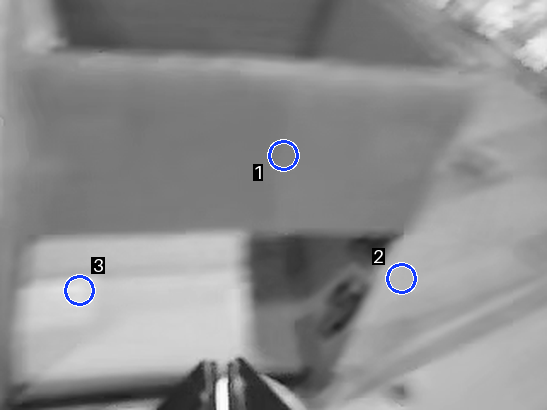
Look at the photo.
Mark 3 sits 333 mm from the camera.
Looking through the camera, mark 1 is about 265 mm away.
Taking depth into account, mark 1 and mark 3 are 125 mm apart.
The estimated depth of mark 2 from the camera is 448 mm.
